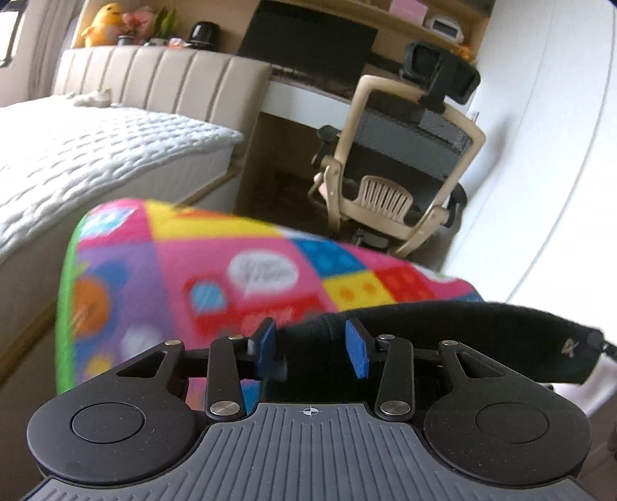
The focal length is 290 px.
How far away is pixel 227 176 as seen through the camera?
116.0cm

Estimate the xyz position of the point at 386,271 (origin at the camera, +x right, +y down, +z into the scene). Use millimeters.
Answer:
(120, 22, 450)

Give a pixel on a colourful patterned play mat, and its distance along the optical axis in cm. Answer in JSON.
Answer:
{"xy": [201, 278], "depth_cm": 30.1}

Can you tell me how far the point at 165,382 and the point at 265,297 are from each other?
0.25m

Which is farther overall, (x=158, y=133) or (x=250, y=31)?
(x=250, y=31)

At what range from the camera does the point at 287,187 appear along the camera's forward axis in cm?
167.8

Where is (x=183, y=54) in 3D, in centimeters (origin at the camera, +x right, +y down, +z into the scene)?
(-57.4, -91.6, 98.7)

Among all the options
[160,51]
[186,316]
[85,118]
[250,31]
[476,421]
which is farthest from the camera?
[250,31]

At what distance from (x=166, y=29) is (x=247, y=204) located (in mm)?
1218

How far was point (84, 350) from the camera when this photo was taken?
0.18m

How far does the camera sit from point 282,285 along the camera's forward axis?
0.34m

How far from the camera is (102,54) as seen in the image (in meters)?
0.96

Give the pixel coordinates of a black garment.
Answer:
[455,331]

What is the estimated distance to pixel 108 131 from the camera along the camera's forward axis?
0.69 meters

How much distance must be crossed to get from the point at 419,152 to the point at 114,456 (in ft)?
3.41

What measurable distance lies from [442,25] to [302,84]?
975 millimetres

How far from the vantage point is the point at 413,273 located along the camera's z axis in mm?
476

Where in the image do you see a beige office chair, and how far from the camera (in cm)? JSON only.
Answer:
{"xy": [397, 153], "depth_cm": 93.5}

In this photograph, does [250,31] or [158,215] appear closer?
[158,215]

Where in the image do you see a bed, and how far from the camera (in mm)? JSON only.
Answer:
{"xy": [85, 153], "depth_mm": 520}

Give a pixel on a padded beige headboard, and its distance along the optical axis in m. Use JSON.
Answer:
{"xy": [162, 73], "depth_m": 1.019}

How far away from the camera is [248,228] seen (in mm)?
414

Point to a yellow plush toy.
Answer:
(102, 23)
